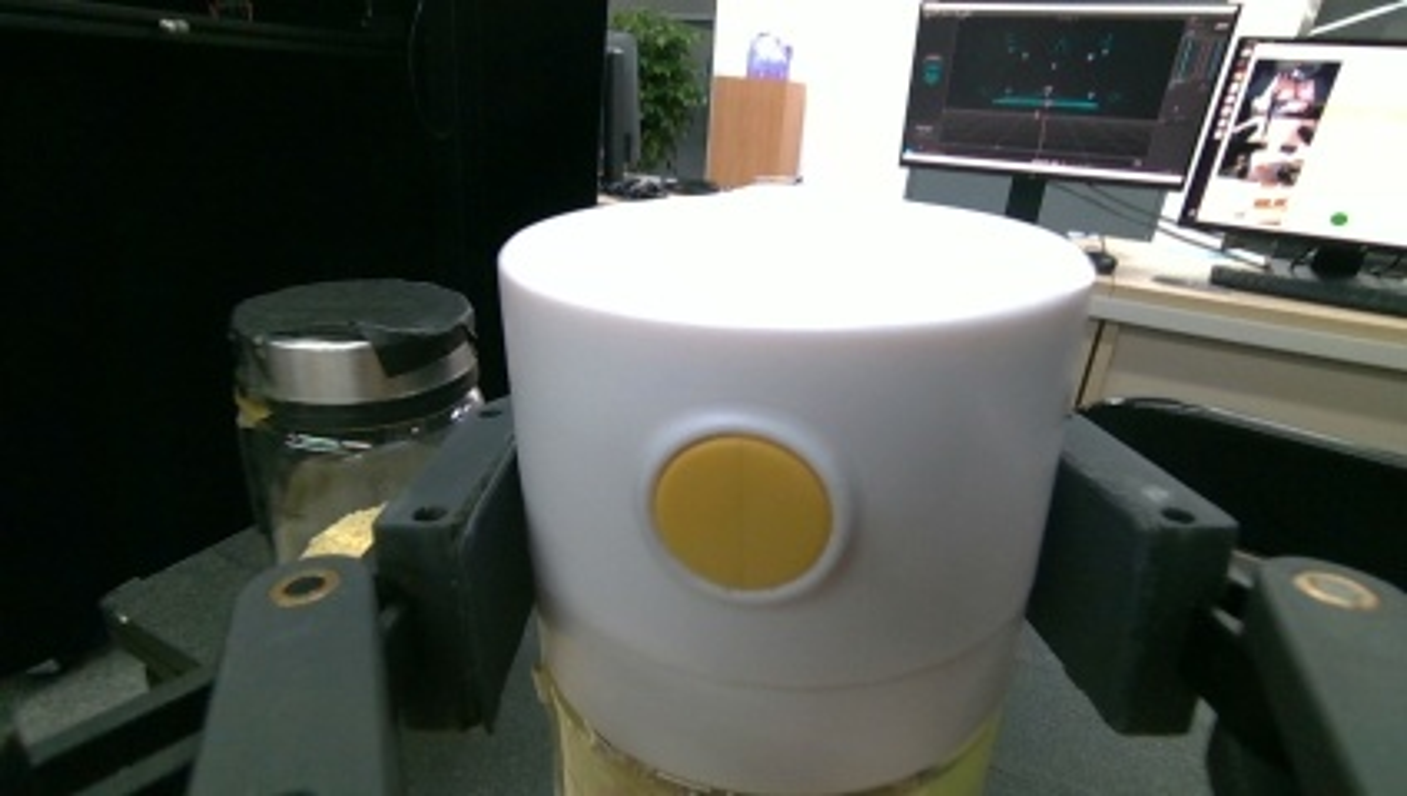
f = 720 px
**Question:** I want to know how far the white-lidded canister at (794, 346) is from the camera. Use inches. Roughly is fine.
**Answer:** Relative to the camera, the white-lidded canister at (794, 346) sits at a depth of 2 in.

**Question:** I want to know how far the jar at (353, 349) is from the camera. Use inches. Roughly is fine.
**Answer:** Relative to the camera, the jar at (353, 349) sits at a depth of 6 in.

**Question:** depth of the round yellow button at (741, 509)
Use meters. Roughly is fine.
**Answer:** The camera is separated from the round yellow button at (741, 509) by 0.06 m.

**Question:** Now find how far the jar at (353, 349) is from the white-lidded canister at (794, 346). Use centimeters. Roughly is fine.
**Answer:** The segment joining the white-lidded canister at (794, 346) and the jar at (353, 349) has a length of 13 cm.

